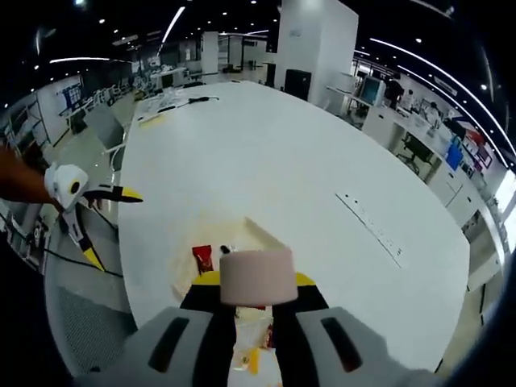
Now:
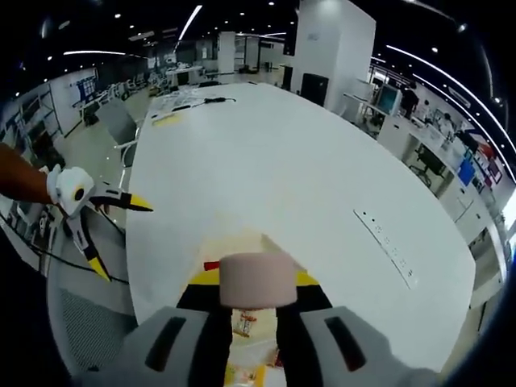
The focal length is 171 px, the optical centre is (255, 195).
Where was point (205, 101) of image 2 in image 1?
[190, 101]
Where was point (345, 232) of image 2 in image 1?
[328, 214]
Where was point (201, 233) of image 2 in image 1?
[188, 221]
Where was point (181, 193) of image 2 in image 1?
[168, 186]
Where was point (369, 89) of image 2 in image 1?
[353, 81]
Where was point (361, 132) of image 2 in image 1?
[343, 122]
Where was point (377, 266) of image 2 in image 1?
[363, 245]
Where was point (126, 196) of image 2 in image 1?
[118, 188]
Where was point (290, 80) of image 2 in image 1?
[274, 77]
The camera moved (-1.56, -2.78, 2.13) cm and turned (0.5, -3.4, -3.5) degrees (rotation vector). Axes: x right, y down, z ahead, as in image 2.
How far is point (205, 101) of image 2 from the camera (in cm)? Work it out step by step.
Match in image 1: (190, 101)
Lens distortion: too large to triangulate
Estimated depth ≈ 96.4 cm
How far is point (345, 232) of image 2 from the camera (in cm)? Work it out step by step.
Match in image 1: (328, 214)
Lens distortion: too large to triangulate
Estimated depth ≈ 37.0 cm
